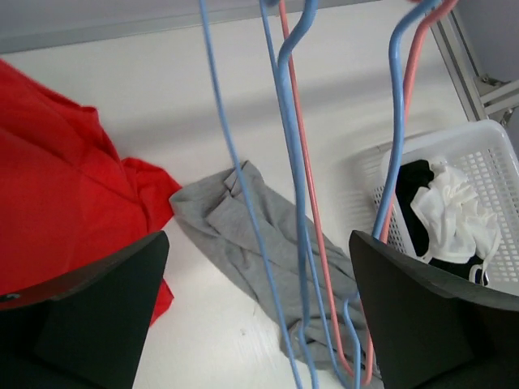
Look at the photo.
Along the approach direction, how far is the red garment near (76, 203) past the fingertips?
about 154 millimetres

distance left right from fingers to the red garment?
219 millimetres left

